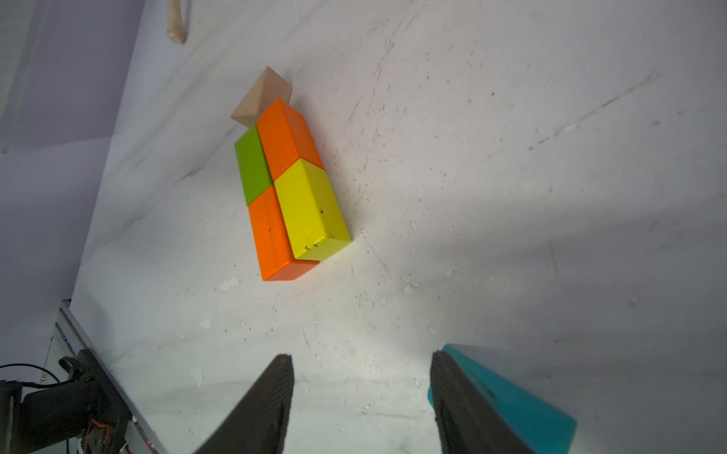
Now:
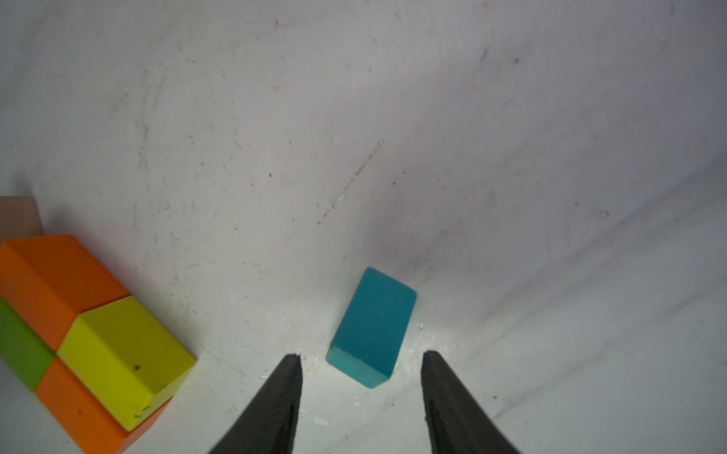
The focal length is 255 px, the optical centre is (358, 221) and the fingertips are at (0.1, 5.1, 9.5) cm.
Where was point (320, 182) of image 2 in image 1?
[550, 107]
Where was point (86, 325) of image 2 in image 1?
[302, 166]
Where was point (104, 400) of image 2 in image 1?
[289, 227]
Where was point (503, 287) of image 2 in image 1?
out of view
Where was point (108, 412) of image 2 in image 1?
[288, 238]
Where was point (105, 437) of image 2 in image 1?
[277, 256]
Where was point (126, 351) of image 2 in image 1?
[319, 197]
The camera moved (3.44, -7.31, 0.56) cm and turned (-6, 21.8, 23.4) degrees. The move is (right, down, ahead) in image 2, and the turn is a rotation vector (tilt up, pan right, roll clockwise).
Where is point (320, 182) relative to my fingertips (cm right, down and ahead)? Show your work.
Match in image 1: (550, 107)
Lens distortion: small
With the camera's turn undone = (550, 107) rotated by (6, -21.8, -23.4) degrees = (380, 50)
Shift in y = 50 − 182 = -132 px
Pixels from centre = 50 − 221 = -171 px
Depth = (focal length × move down − pixels from centre × move ahead) ÷ shift = (255 × (-7.31) − (-171) × 0.56) ÷ (-132) = (-1864.05 − (-95.76)) ÷ (-132) = -1768.29 ÷ (-132) = 13.4 cm
Right of the camera = (x − centre x) × depth ÷ focal length = (320 − 358) × 13.4 ÷ 255 = -2.0 cm
Down from the camera = (y − centre y) × depth ÷ focal length = (182 − 221) × 13.4 ÷ 255 = -2.0 cm
From the fingertips = (right, down, depth) − fingertips = (-2.0, -2.0, 13.4) − (0.1, 5.1, 9.5) = (-2.1, -7.1, 3.9) cm
If I closed now, would that point be between the fingertips? no
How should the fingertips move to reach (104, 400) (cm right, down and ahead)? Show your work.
Match in image 1: (289, 227)
Lens distortion: small
With the camera's turn undone = (289, 227) rotated by (6, -21.8, -23.4) degrees = (174, 254)
Shift in y = 254 − 400 = -146 px
Pixels from centre = 254 − 221 = 33 px
Depth = (focal length × move down − pixels from centre × move ahead) ÷ shift = (255 × (-7.31) − 33 × 0.56) ÷ (-146) = (-1864.05 − 18.48) ÷ (-146) = -1882.53 ÷ (-146) = 12.9 cm
Right of the camera ≈ -12.9 cm
Down from the camera ≈ 8.5 cm
From the fingertips = (right, down, depth) − fingertips = (-12.9, 8.5, 12.9) − (0.1, 5.1, 9.5) = (-13.0, 3.4, 3.4) cm
If I closed now, would that point be between the fingertips? no
